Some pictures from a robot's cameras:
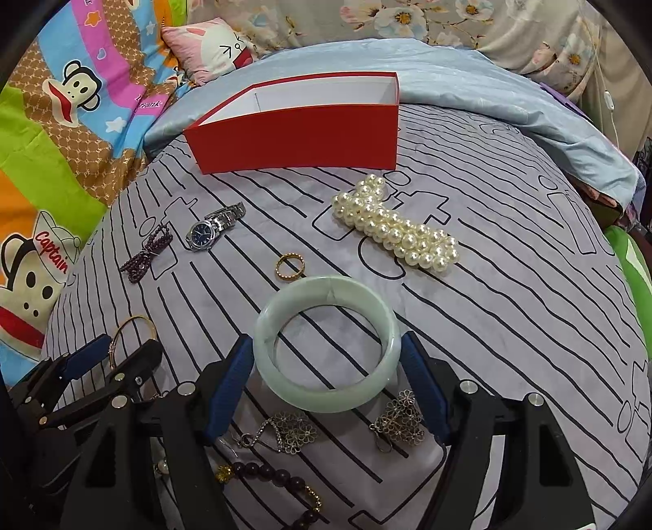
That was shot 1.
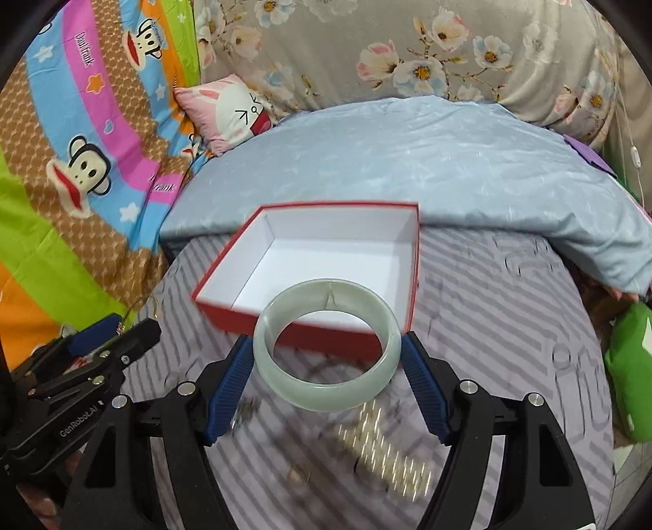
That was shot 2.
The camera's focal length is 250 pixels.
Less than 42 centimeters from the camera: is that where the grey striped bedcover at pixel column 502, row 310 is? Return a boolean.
True

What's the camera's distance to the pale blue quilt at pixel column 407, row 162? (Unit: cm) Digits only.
45.0

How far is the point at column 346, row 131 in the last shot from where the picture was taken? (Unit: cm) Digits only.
68.8

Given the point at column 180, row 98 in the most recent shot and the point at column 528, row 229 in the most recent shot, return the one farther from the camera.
point at column 180, row 98 in the most recent shot

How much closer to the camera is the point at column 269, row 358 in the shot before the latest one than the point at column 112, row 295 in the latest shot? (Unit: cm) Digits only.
27.1

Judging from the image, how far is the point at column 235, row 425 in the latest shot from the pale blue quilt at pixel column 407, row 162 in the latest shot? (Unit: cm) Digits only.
50.9

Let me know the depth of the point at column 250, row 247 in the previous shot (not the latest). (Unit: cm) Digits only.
18.7

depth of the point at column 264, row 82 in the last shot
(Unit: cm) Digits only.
85.9

